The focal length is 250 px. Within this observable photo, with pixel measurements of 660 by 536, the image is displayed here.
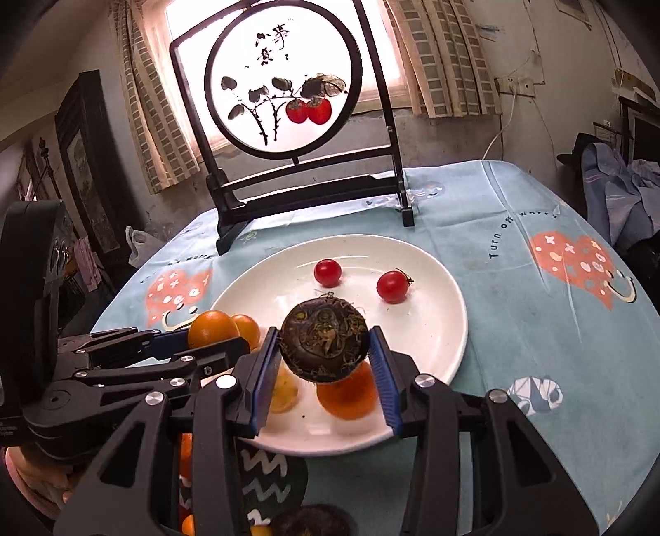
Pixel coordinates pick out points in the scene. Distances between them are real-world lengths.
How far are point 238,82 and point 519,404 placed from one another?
56.0cm

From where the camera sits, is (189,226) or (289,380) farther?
(189,226)

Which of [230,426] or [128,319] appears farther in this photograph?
[128,319]

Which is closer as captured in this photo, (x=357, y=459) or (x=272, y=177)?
(x=357, y=459)

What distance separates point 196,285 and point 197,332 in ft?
0.832

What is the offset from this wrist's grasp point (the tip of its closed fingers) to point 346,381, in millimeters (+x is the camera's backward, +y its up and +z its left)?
(-25, -37, -12)

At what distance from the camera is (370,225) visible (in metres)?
0.395

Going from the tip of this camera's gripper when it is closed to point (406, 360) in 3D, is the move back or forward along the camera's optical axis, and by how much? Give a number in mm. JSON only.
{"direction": "back", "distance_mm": 39}

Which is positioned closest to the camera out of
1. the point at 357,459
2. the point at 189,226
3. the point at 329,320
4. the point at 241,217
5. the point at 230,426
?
the point at 230,426

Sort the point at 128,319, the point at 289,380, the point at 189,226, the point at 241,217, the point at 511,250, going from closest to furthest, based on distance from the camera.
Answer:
the point at 289,380
the point at 511,250
the point at 128,319
the point at 241,217
the point at 189,226

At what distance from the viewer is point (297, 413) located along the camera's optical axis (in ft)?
0.574

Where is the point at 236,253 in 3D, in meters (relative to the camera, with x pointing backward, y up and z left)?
(-0.416, 0.027, 0.156)

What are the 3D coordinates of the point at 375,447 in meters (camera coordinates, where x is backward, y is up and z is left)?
(-0.144, -0.125, -0.034)

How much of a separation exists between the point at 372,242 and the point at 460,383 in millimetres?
190

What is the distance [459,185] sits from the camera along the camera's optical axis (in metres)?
0.425

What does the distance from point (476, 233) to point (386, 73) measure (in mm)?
860

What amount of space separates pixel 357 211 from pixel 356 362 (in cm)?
36.7

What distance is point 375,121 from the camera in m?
0.864

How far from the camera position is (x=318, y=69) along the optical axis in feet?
0.967

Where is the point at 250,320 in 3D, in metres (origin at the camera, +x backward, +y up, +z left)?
(-0.233, -0.049, 0.074)

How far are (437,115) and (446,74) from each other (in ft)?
0.525

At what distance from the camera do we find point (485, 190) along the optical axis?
1.228ft

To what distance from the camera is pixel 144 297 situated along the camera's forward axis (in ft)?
1.233

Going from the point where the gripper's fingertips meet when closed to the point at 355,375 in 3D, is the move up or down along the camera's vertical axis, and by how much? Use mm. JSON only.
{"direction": "down", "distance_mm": 33}

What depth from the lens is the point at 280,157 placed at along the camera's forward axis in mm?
414

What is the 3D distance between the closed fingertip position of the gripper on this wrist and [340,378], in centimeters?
2.9

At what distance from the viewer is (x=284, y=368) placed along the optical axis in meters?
0.187
